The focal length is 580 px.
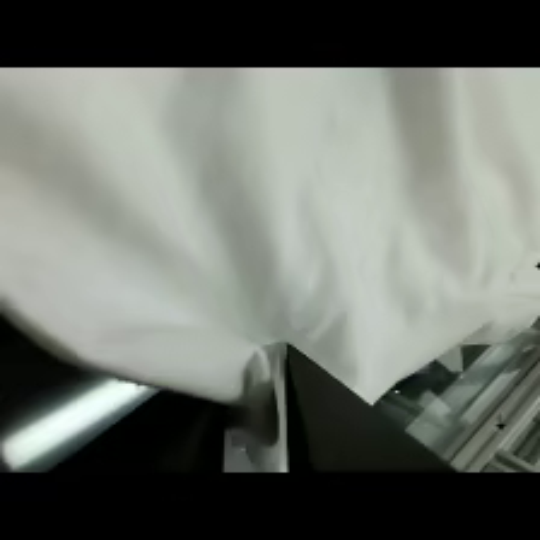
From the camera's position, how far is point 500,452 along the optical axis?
435 mm

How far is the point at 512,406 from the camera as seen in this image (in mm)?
454

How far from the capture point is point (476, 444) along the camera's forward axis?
1.392 feet

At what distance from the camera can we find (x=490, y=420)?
0.436 metres

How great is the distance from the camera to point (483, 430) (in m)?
0.429
